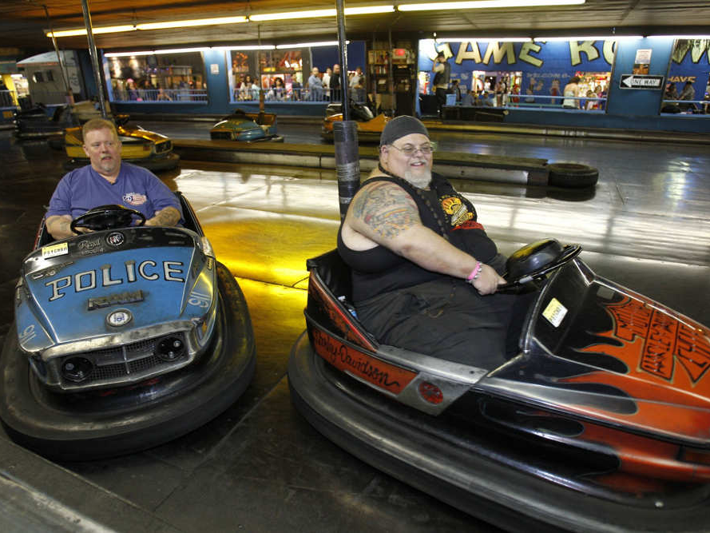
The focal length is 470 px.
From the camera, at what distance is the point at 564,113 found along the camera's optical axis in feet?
39.4

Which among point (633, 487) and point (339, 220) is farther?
point (339, 220)

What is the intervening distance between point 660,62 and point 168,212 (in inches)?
491

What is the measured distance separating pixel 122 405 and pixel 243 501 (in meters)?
0.54

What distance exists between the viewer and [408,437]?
141 centimetres

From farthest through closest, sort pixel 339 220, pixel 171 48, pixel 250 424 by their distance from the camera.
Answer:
1. pixel 171 48
2. pixel 339 220
3. pixel 250 424

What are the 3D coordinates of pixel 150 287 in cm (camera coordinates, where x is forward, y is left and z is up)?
(175, 75, -8)

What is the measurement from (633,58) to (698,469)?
41.7 feet

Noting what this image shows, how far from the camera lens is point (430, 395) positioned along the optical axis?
1.36 m

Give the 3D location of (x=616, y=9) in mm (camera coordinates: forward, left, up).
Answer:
(8022, -4473, 4389)

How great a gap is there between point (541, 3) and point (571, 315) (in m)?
6.91

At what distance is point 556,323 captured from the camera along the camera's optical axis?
137 centimetres

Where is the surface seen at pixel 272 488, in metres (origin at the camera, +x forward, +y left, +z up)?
(1.48, 0.25, -0.69)

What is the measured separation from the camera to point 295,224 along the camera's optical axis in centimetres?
425

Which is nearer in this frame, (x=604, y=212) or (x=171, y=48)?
(x=604, y=212)

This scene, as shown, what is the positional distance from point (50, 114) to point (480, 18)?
13946 millimetres

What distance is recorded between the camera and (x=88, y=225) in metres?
2.08

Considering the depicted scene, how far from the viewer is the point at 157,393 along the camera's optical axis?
5.41 feet

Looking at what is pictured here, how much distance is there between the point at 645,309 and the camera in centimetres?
149

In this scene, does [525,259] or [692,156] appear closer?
[525,259]

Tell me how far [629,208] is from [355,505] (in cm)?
453

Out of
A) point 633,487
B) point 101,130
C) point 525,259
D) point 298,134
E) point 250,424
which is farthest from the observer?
point 298,134

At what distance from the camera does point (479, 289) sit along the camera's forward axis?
60.1 inches
